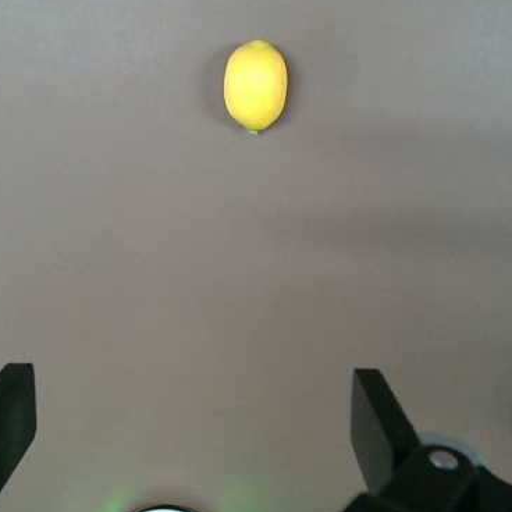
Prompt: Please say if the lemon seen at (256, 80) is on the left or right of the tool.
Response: Right, as far as I can tell.

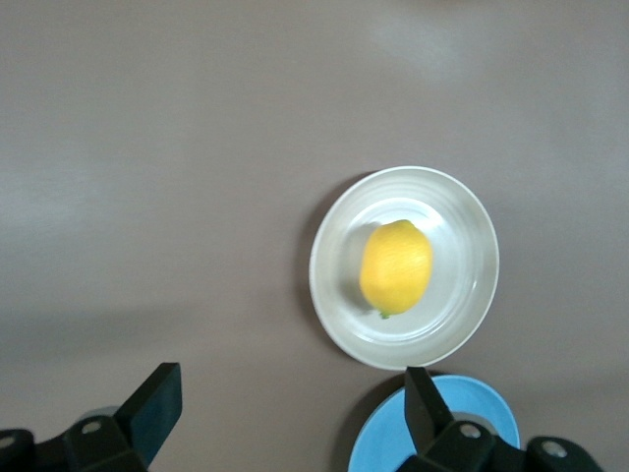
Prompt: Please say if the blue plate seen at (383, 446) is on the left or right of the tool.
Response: Right, as far as I can tell.

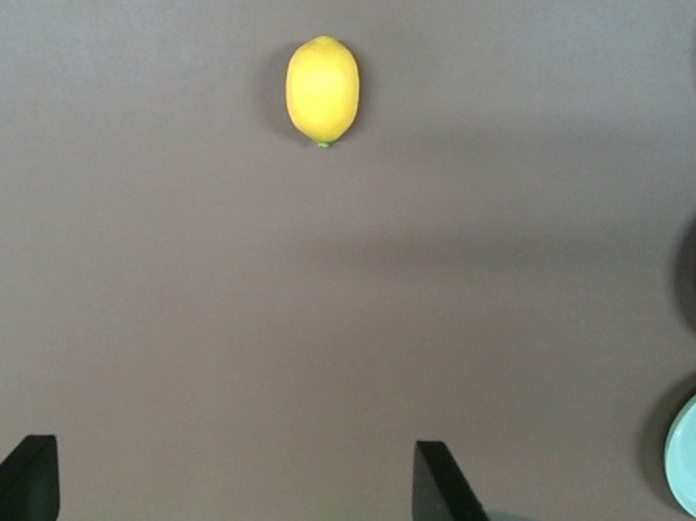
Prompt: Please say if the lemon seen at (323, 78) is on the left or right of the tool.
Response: Right, as far as I can tell.

